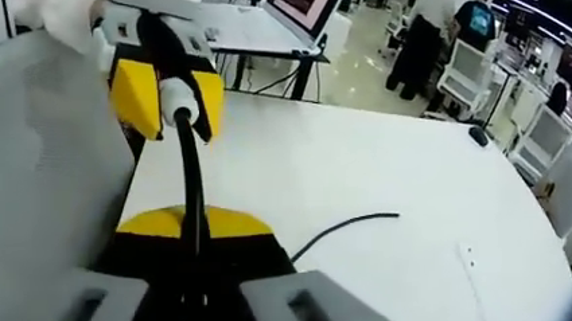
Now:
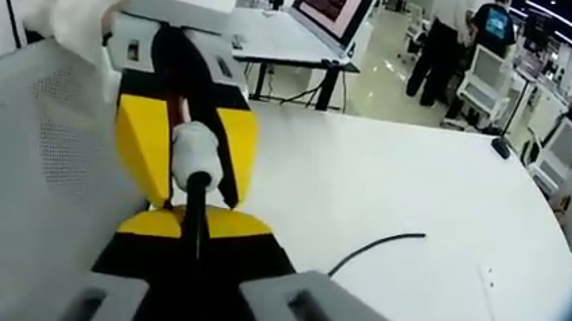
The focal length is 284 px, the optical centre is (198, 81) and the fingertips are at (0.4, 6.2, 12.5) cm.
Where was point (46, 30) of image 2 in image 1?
[36, 22]
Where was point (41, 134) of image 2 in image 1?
[31, 119]
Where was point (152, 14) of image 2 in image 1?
[135, 2]
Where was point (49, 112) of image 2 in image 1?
[38, 98]
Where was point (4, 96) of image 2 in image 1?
out of view
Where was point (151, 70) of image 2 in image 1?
[138, 44]
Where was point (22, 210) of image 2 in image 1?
[15, 188]
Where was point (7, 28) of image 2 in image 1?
[0, 22]
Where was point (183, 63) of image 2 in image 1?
[162, 40]
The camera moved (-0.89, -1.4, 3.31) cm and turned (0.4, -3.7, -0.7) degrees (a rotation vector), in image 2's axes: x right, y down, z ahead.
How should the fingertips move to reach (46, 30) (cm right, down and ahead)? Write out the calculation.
In image 1: (36, 22)
Lens distortion: too large to triangulate
Depth by eye ~ 26.3 cm
Right of the camera ~ -15.9 cm
Down from the camera ~ -5.4 cm
From the fingertips = (right, down, depth) - fingertips = (-15.9, -5.4, 26.3) - (0.4, 6.2, 12.5) = (-16.3, -11.6, 13.8) cm
Is that point where the fingertips would close? no
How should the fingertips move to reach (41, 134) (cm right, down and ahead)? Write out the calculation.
In image 1: (31, 119)
Lens distortion: too large to triangulate
Depth by eye ~ 24.0 cm
Right of the camera ~ -15.2 cm
Down from the camera ~ 5.1 cm
From the fingertips = (right, down, depth) - fingertips = (-15.2, 5.1, 24.0) - (0.4, 6.2, 12.5) = (-15.6, -1.1, 11.5) cm
Is that point where the fingertips would close? no
